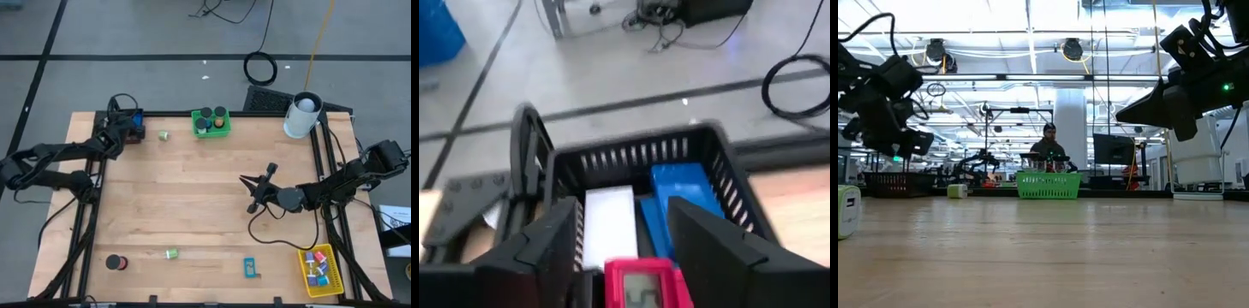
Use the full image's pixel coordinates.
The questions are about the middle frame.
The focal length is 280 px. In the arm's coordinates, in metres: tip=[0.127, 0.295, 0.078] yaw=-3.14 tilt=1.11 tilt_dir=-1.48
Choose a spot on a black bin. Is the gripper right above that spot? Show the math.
Black bin: pixel (721, 163)
Going straight down, the gripper lands at: (630, 254)
Gap right in the image ≈ 0.058 m
Gap up in the image ≈ 0.048 m
Image right, in the arm's axes = (cos(yaw), sin(yaw)) = (cos(-3.14), sin(-3.14)) = (-1.000, -0.002)
Image up, in the arm's axes = (-sin(yaw), cos(yaw)) = (0.002, -1.000)
Move = gap right * image right + gap up * image up = 0.058 * (-1.000, -0.002) + 0.048 * (0.002, -1.000) = (-0.058, -0.048) m
Target = tip + move = (0.127, 0.295) + (-0.058, -0.048) = (0.069, 0.247) m
Distance to move = sqrt((-0.058)^2 + (-0.048)^2) = 0.075 m
Lined up (within 0.02 m)? 0.075 >= 0.02, so no
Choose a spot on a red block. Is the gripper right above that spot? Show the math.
Red block: pixel (613, 273)
Going straight down, the gripper lands at: (630, 254)
Gap right in the image ≈ -0.009 m
Gap up in the image ≈ -0.010 m
Image right, in the arm's axes = (cos(yaw), sin(yaw)) = (cos(-3.14), sin(-3.14)) = (-1.000, -0.002)
Image up, in the arm's axes = (-sin(yaw), cos(yaw)) = (0.002, -1.000)
Move = gap right * image right + gap up * image up = -0.009 * (-1.000, -0.002) + (-0.010) * (0.002, -1.000) = (0.009, 0.010) m
Target = tip + move = (0.127, 0.295) + (0.009, 0.010) = (0.136, 0.305) m
Distance to move = sqrt(0.009^2 + 0.010^2) = 0.013 m
Lined up (within 0.02 m)? 0.013 < 0.02, so yes
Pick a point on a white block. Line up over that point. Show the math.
White block: pixel (608, 218)
Going straight down, the gripper lands at: (630, 254)
Gap right in the image ≈ -0.012 m
Gap up in the image ≈ 0.031 m
Image right, in the arm's axes = (cos(yaw), sin(yaw)) = (cos(-3.14), sin(-3.14)) = (-1.000, -0.002)
Image up, in the arm's axes = (-sin(yaw), cos(yaw)) = (0.002, -1.000)
Move = gap right * image right + gap up * image up = -0.012 * (-1.000, -0.002) + 0.031 * (0.002, -1.000) = (0.012, -0.031) m
Target = tip + move = (0.127, 0.295) + (0.012, -0.031) = (0.139, 0.264) m
Distance to move = sqrt(0.012^2 + (-0.031)^2) = 0.033 m
Lined up already (within 0.02 m)? 0.033 >= 0.02, so no
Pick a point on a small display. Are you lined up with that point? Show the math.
Small display: pixel (637, 282)
Going straight down, the gripper lands at: (630, 254)
Gap right in the image ≈ 0.003 m
Gap up in the image ≈ -0.013 m
Image right, in the arm's axes = (cos(yaw), sin(yaw)) = (cos(-3.14), sin(-3.14)) = (-1.000, -0.002)
Image up, in the arm's axes = (-sin(yaw), cos(yaw)) = (0.002, -1.000)
Move = gap right * image right + gap up * image up = 0.003 * (-1.000, -0.002) + (-0.013) * (0.002, -1.000) = (-0.003, 0.013) m
Target = tip + move = (0.127, 0.295) + (-0.003, 0.013) = (0.124, 0.308) m
Distance to move = sqrt((-0.003)^2 + 0.013^2) = 0.013 m
Lined up (within 0.02 m)? 0.013 < 0.02, so yes
